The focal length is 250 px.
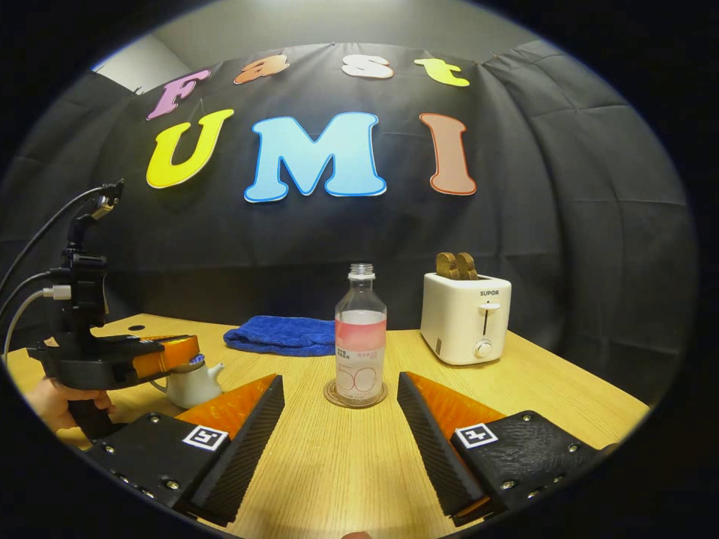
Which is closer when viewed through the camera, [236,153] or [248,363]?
[248,363]

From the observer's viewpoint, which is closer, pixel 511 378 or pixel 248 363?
pixel 511 378

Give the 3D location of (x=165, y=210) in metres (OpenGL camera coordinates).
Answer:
(-0.578, 0.210, -0.517)

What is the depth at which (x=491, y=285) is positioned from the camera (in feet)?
1.078

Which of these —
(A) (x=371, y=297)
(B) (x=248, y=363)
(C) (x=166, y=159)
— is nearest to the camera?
(A) (x=371, y=297)

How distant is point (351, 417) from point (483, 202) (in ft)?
2.067

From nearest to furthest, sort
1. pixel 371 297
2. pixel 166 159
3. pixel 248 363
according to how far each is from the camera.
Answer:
pixel 371 297 → pixel 248 363 → pixel 166 159

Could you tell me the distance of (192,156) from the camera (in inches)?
19.48

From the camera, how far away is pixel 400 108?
0.549 m

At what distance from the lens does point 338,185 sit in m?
0.540

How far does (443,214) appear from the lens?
0.562m

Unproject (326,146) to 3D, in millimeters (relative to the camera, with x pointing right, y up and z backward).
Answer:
(-79, 362, -534)

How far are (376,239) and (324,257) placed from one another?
0.131 meters

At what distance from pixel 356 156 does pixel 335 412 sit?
60.3cm

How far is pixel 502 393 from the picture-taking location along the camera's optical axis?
24.5 cm

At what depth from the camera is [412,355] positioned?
1.373 ft

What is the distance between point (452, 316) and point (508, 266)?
35.0cm

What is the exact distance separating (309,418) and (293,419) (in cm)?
2.0

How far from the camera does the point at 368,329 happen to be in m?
0.242

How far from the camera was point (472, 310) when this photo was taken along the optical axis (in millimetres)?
333

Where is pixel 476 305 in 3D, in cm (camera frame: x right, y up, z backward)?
(18.1, -6.1, -33.1)

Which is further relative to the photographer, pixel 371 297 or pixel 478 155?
pixel 478 155

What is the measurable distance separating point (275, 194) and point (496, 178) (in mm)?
609
